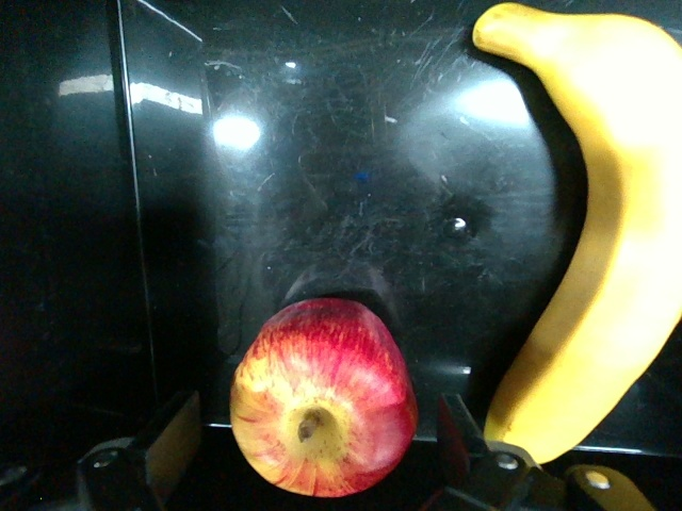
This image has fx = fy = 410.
To set a sponge in the opposite half of the image from the banana, should the robot put it in the right or left half?
Options: right | left
-> left
A gripper heading camera-left to come level with the banana halts here. Which error is this, overshot or stopped short?
Options: overshot | stopped short
-> overshot
If you crop this photo from the bottom edge upward, is the banana the last of the two to be cut away, compared with the apple?
Options: yes | no
-> yes
